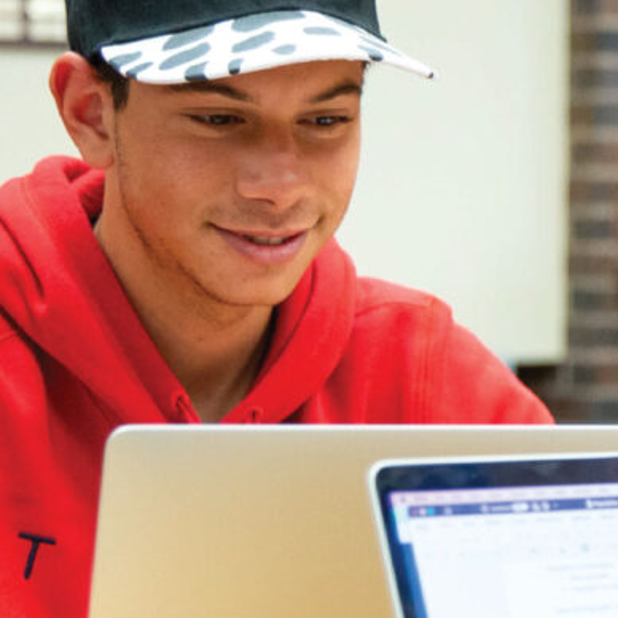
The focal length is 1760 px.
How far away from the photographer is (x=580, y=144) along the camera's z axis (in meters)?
4.10

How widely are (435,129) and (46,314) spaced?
261 cm

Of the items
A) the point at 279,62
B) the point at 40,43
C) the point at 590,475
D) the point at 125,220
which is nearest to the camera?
the point at 590,475

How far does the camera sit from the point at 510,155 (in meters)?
4.09

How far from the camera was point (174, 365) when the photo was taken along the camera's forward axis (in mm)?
1605

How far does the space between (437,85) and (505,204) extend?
0.33 m

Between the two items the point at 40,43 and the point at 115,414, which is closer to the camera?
the point at 115,414

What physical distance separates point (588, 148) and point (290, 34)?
282 cm

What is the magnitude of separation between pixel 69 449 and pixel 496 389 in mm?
432

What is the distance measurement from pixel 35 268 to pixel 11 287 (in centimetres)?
3

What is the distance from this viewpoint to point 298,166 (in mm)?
1456

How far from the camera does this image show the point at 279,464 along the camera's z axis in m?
1.01

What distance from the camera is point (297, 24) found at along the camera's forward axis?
1.36 metres

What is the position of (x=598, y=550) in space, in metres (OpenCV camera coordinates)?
(0.15, 0.13, 0.91)

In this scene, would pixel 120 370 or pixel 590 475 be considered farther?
pixel 120 370

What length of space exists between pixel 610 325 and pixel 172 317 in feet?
8.86

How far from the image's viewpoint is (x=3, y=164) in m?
3.63

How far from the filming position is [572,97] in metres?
4.13

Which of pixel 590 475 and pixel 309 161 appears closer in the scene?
pixel 590 475

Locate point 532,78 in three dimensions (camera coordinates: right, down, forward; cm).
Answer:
(52, -54, 410)

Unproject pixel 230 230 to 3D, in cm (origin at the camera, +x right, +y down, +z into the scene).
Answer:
(-7, -7, 148)

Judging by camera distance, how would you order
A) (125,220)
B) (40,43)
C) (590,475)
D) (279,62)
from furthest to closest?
(40,43) > (125,220) > (279,62) > (590,475)

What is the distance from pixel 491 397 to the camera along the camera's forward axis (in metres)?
1.69
